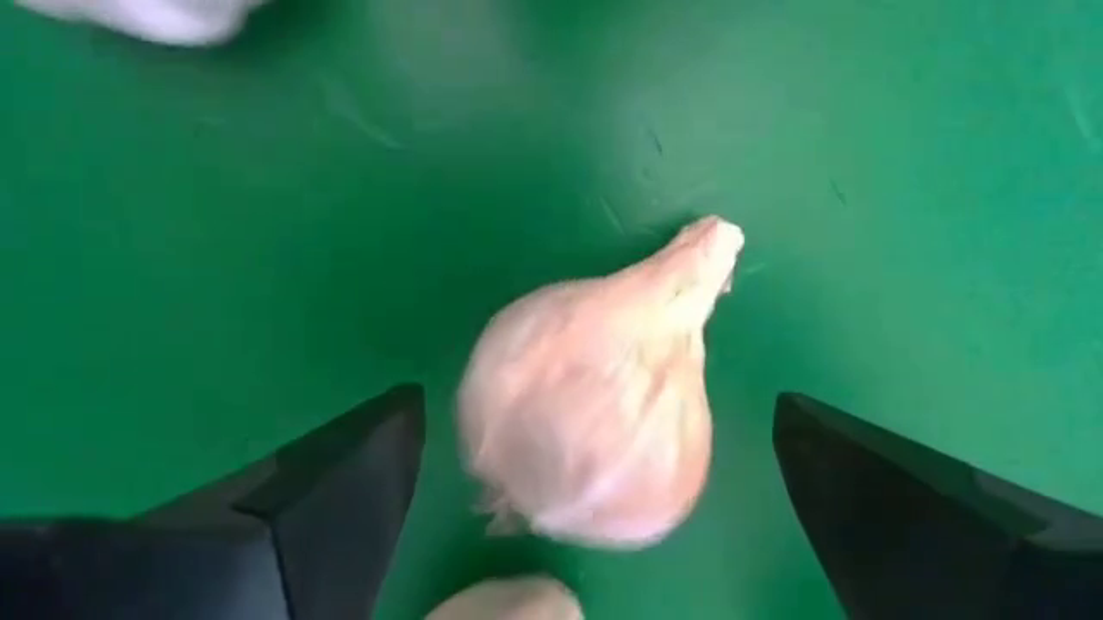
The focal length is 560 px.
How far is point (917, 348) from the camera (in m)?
0.12
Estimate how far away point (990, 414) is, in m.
0.13
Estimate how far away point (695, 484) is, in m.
0.09
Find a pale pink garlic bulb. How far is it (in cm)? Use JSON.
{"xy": [593, 429], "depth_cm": 8.3}
